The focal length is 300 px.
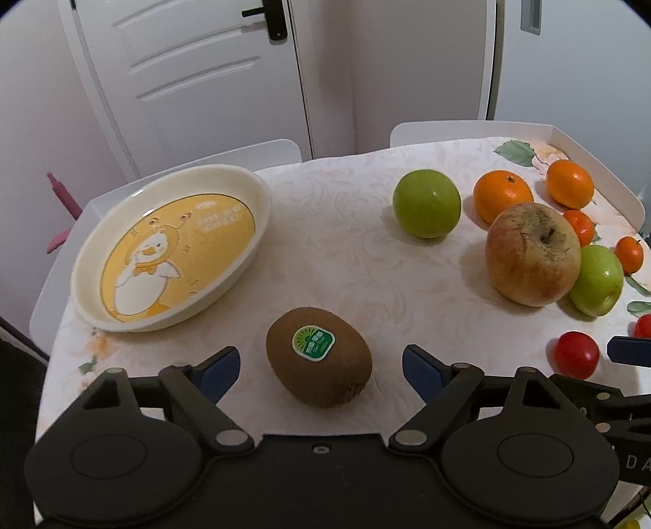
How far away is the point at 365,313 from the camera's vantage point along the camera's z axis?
0.201m

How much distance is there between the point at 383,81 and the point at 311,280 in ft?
2.467

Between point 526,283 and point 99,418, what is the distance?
211mm

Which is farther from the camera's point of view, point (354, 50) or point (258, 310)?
point (354, 50)

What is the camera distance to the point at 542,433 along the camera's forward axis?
52 mm

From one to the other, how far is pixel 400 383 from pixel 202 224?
222mm

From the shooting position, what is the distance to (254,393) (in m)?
0.173

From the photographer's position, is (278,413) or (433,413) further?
(278,413)

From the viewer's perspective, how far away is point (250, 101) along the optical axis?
3.190 feet

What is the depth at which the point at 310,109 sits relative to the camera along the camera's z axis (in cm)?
104.7

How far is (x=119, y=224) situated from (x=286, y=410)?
0.855ft

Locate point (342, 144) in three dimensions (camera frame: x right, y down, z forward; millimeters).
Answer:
(76, -573, 1192)

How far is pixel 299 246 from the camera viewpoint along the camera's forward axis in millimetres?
245

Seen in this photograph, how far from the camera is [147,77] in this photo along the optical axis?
78.2 cm

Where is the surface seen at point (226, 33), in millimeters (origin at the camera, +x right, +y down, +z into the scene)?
(-336, -850, 748)

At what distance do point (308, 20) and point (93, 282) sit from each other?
1.063 meters

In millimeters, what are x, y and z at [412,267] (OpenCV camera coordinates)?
(66, -10, 221)

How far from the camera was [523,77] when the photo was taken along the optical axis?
32.2 centimetres

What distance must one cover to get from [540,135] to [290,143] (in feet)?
1.162

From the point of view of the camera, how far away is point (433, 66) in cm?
44.0

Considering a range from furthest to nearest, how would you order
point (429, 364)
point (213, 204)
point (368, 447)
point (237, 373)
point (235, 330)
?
point (213, 204) → point (235, 330) → point (237, 373) → point (429, 364) → point (368, 447)

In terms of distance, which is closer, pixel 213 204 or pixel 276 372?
pixel 276 372

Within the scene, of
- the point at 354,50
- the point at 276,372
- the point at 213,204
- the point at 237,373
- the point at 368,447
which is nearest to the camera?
the point at 368,447
